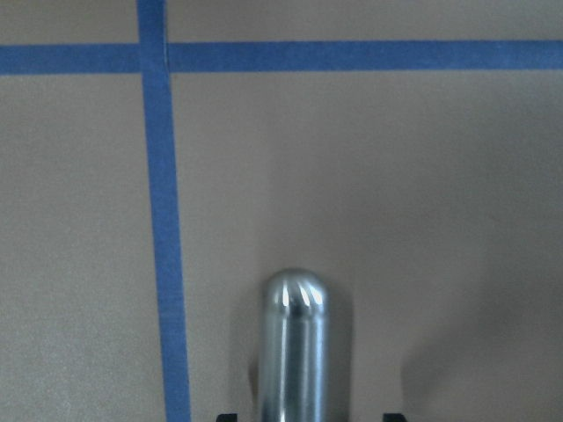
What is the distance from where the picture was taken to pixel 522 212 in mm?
151

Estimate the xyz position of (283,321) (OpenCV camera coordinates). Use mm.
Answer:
(1, 39, 146)

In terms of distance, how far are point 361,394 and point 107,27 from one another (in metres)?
0.165

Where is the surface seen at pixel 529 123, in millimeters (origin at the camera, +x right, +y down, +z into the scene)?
(88, -32, 145)

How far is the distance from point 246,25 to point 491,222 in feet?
0.369

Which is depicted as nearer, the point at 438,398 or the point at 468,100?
the point at 468,100

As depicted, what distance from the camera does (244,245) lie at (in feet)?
0.499

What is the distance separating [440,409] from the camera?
0.164 meters

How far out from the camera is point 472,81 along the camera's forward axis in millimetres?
142

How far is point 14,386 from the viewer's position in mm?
161

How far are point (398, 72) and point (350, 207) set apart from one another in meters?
0.050

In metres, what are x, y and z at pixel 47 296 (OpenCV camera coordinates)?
(-0.089, 0.032, 0.155)

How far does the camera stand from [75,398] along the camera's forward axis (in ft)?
0.533

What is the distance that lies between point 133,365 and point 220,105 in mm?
106

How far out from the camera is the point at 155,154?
0.146 metres

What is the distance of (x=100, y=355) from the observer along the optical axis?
0.159 m

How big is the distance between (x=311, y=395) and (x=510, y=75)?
133 millimetres

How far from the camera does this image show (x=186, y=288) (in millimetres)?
155

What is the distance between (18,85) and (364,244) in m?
0.135
